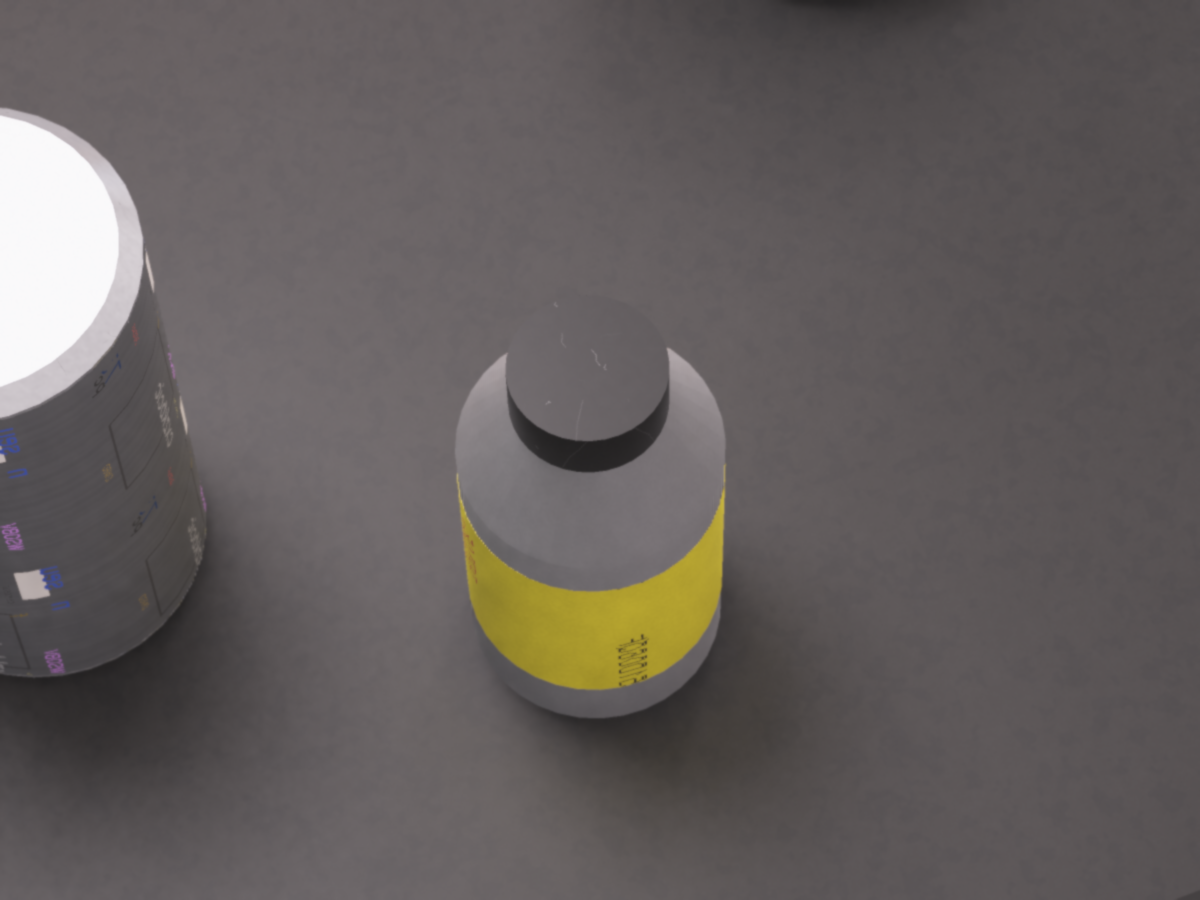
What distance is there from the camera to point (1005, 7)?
89.5cm

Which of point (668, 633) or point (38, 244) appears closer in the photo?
point (38, 244)

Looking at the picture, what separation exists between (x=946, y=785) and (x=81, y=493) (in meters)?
0.185

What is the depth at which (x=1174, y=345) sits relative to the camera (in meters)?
0.857

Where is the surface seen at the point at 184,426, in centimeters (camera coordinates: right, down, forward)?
(-8.2, -0.5, 79.9)

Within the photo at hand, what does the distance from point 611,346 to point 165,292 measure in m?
0.158

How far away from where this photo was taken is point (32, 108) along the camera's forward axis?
88.7 centimetres

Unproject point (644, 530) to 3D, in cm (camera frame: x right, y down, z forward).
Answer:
(0.8, 1.5, 75.4)

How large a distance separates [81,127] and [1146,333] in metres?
0.235

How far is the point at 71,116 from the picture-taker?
886 millimetres

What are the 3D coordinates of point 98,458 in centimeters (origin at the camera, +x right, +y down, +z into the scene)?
(-9.3, 0.2, 75.2)

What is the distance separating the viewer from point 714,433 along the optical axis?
0.765 m

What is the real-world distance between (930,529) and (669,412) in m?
0.107

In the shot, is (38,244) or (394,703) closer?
(38,244)

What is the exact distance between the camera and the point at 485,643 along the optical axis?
2.690 ft

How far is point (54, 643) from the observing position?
0.808 metres

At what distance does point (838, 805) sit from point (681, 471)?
94mm

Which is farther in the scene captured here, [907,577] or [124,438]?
[907,577]

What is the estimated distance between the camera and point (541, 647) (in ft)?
2.607

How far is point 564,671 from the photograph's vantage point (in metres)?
0.802

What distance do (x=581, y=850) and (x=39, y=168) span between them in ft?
0.585
